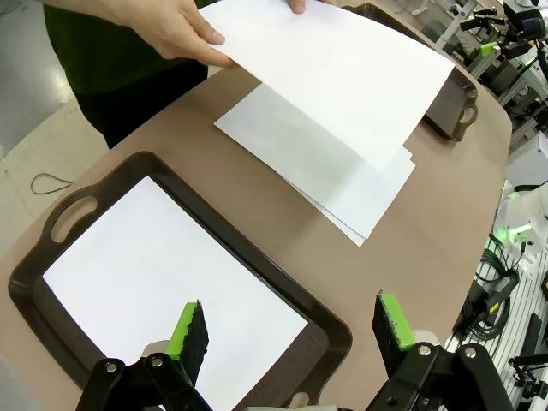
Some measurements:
### Please report the distance between the lens and the spot at (231, 249). (Unit: inches) Digits only.
16

### What's the camera depth reading for the spot at (434, 33) (inches)? Digits only.
78

### Compute the depth of the spot at (300, 182) in camera coordinates. (Unit: inches) Digits only.
18

### Give an estimate of the distance between the spot at (441, 185) and the spot at (194, 230). (Unit: inches) Digits only.
18

### what is distance of the spot at (124, 276) to the camera
(Unit: inches) Digits only.
14

### Give me the depth of the spot at (441, 185). (Unit: inches) Digits only.
21

### How much is the distance from the spot at (124, 276) to the spot at (237, 35) (inches)? Digits only.
12

### Please determine how far apart the spot at (300, 182) and the spot at (434, 33) are. (Unit: inches) Digits only.
95

